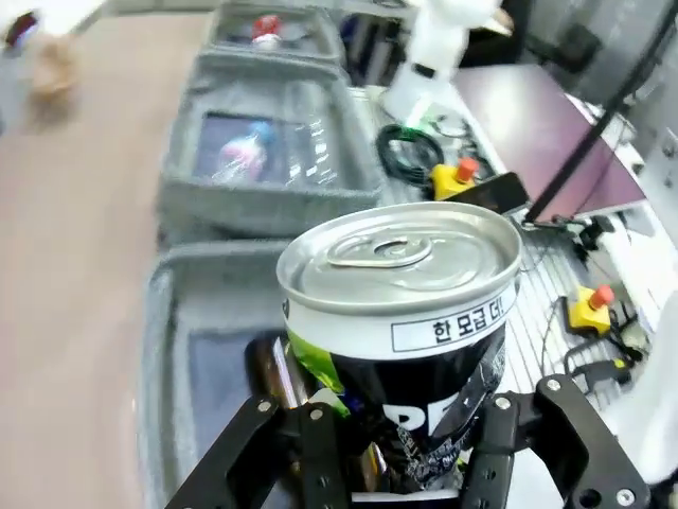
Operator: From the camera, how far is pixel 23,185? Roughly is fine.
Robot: 0.39 m
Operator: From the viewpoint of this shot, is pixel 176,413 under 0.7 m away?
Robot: yes
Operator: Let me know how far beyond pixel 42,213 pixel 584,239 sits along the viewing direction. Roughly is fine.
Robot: 0.31 m
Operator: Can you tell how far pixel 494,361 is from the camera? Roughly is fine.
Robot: 0.10 m
